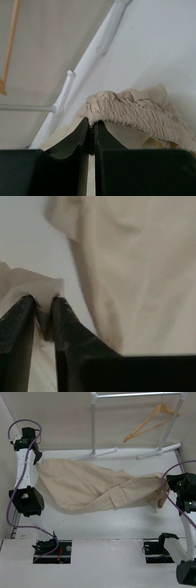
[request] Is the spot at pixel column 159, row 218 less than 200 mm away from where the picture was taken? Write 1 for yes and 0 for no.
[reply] 0
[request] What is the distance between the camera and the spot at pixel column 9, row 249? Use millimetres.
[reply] 354 mm
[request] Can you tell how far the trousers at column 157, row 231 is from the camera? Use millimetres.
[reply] 395 mm
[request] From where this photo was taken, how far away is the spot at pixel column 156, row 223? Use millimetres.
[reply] 391 mm
